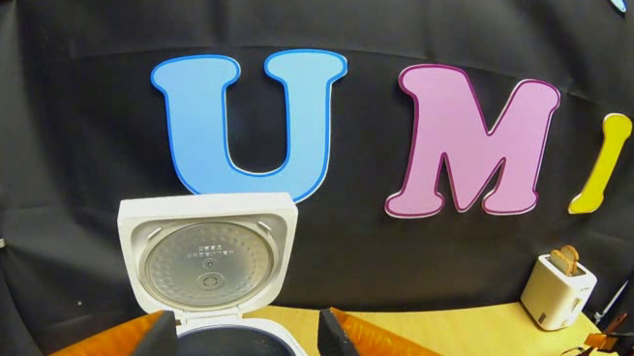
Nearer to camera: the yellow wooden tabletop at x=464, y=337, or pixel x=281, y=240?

Pixel x=281, y=240.

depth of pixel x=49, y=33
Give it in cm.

Around 42.1 centimeters.

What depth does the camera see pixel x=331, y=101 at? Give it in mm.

Around 494 millimeters.

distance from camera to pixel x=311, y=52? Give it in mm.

Around 463 millimeters.

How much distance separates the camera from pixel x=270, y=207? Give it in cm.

Around 41.0 centimeters.

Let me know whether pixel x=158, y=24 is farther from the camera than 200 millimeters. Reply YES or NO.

YES.

